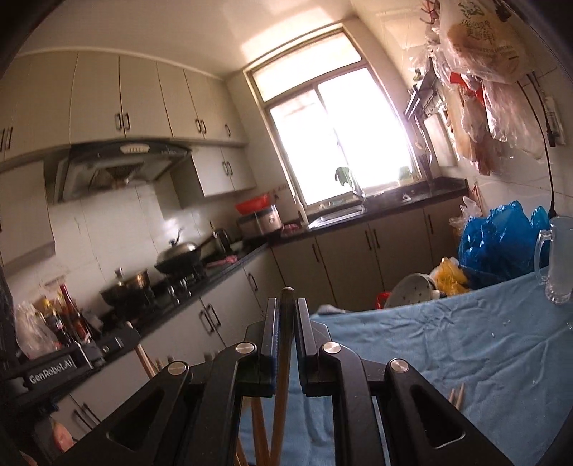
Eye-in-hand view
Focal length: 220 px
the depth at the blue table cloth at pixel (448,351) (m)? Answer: 0.25 m
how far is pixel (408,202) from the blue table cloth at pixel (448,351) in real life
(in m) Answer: 1.12 m
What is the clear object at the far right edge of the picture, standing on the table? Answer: A clear mug with a handle
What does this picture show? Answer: It shows a tilted view of a kitchen with cabinets, a stove and a bright window, seen past dark gripper jaws holding a wooden stick above a blue-covered table.
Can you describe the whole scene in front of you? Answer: You are looking into a kitchen with pale cabinets, a dark countertop, pans on a stove under a range hood, and a sink below a bright window. Plastic bags hang on the wall at the upper right, and a table with a blue covering holds blue and yellow bags and a clear mug. In the foreground, your dark gripper jaws are around an upright wooden stick.
